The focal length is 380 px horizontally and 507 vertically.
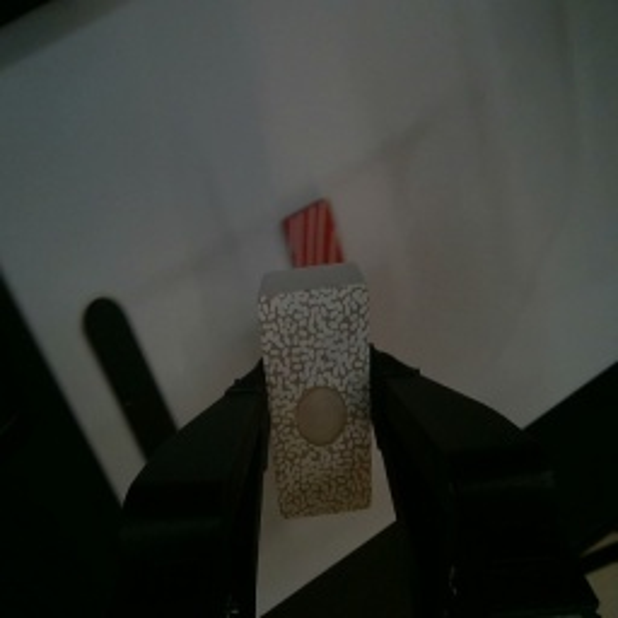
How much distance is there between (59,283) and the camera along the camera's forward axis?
0.649ft

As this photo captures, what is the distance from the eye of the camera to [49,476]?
0.712ft

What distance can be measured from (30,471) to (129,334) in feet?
0.28

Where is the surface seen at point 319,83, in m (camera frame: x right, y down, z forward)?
(0.005, -0.090, 0.197)

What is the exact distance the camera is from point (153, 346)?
21.0 centimetres

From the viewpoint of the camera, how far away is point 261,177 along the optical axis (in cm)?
20.1

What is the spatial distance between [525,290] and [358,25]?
0.508 feet

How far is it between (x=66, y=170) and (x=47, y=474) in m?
0.13

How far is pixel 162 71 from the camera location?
18.6 cm

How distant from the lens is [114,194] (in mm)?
194

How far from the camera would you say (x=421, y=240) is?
220 millimetres

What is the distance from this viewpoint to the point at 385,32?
0.646 ft

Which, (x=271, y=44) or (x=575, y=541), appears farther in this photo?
(x=575, y=541)

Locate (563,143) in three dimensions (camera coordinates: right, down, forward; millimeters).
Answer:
(150, -75, 222)

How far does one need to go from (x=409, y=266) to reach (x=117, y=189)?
162 mm

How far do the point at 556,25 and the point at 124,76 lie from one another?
0.23m

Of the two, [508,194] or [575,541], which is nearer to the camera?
[508,194]

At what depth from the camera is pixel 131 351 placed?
211 mm

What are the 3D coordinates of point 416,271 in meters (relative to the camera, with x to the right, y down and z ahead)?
(0.063, -0.018, 0.223)

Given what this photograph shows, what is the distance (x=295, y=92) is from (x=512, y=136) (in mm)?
127
